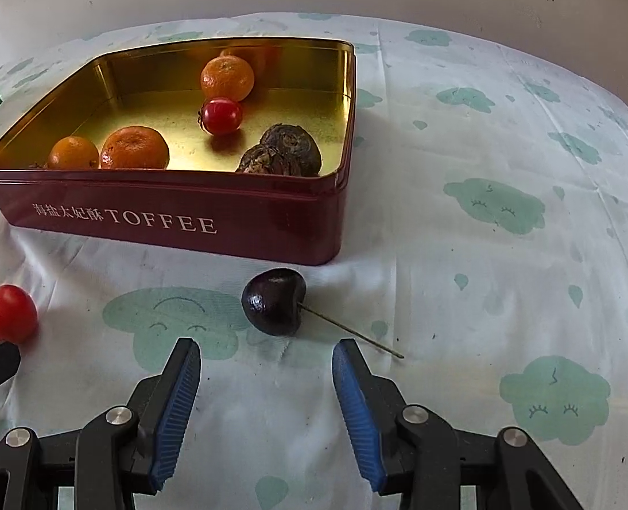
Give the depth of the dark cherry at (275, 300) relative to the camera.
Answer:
It's roughly 5.3 inches from the lens.
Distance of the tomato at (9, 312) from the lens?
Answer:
Roughly 4.7 inches from the viewpoint.
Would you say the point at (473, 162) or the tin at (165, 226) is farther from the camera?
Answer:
Probably the point at (473, 162).
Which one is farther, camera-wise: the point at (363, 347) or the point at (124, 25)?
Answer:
Probably the point at (124, 25).
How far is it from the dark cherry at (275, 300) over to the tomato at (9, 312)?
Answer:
Straight line: 5.0 inches.
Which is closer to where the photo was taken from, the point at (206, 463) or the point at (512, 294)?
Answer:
The point at (206, 463) is closest.
